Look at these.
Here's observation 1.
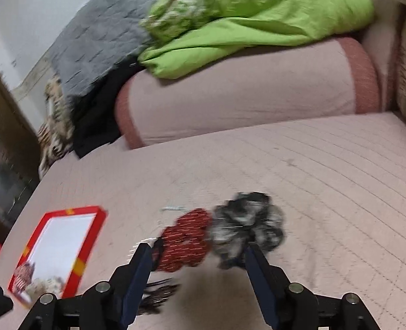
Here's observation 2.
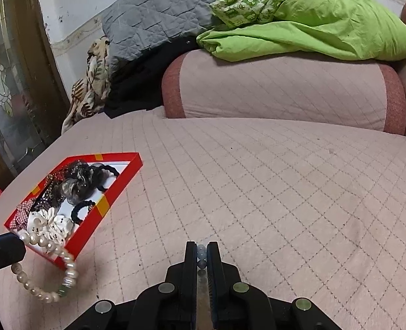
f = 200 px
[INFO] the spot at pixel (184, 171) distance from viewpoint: 0.363 meters
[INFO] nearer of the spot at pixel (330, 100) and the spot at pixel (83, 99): The spot at pixel (330, 100)
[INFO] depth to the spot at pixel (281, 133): 0.426 meters
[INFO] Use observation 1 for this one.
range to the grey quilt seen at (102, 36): 0.548 meters
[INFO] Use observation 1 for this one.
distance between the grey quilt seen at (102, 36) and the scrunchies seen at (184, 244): 0.716 meters
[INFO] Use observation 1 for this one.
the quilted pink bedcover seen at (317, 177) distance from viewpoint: 0.288 meters
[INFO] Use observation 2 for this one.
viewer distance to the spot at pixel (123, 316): 0.056 meters
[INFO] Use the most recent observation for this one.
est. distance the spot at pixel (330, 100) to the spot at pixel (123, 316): 0.583 meters
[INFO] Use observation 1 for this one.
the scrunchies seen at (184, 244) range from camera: 0.249 meters
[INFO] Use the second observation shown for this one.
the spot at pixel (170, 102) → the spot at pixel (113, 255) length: 0.519 meters
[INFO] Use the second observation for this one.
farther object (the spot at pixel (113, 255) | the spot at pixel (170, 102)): The spot at pixel (170, 102)
